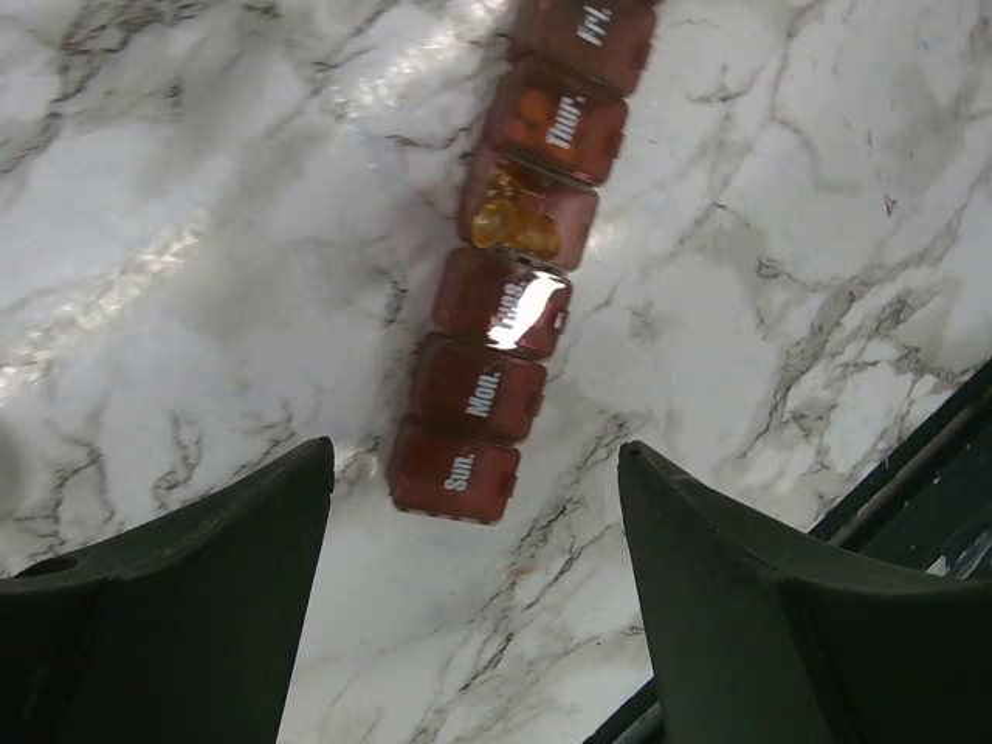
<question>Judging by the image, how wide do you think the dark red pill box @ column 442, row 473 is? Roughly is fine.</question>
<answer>~3 centimetres</answer>
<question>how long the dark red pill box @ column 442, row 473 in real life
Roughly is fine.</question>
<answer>~4 centimetres</answer>
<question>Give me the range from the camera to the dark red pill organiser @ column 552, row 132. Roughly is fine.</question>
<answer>~18 centimetres</answer>
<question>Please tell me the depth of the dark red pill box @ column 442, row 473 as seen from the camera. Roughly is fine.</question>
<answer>~19 centimetres</answer>
